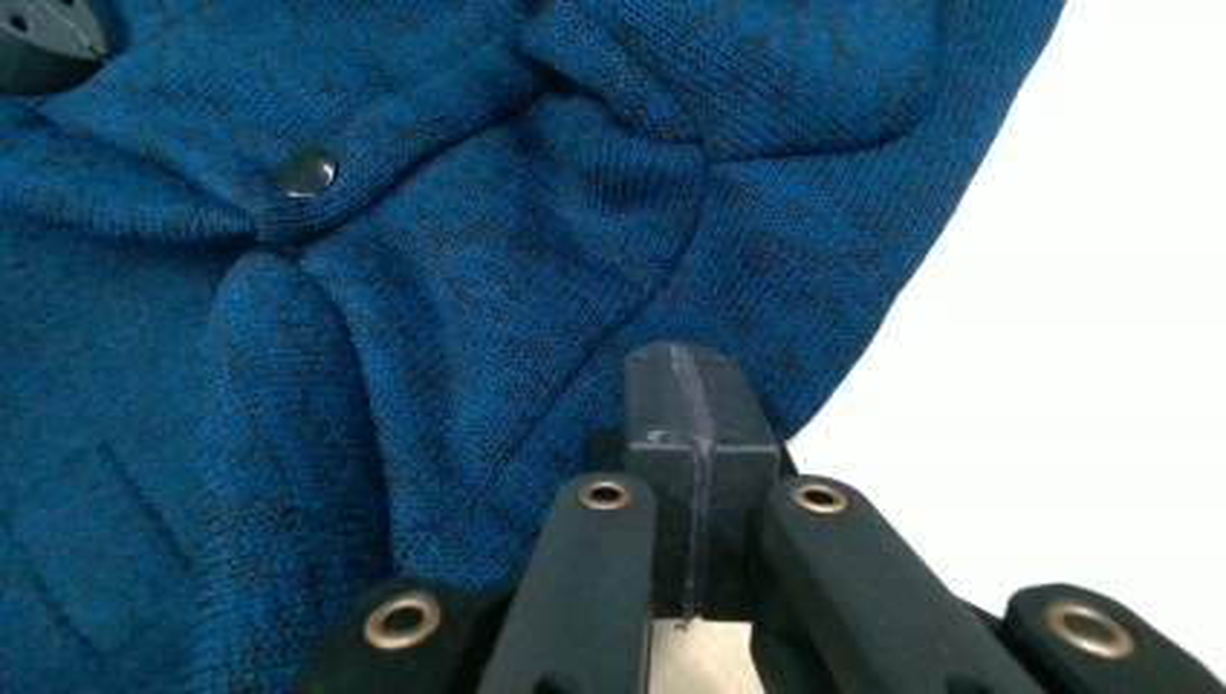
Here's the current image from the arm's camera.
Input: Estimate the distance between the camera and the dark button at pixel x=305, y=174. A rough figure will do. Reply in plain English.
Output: 121 millimetres or so.
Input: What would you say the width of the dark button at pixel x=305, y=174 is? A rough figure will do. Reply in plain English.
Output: Maybe 12 millimetres.
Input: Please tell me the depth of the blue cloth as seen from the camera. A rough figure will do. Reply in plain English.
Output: About 102 millimetres.
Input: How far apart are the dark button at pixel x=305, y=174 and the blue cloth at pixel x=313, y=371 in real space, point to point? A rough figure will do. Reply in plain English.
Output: About 43 millimetres, straight-line.
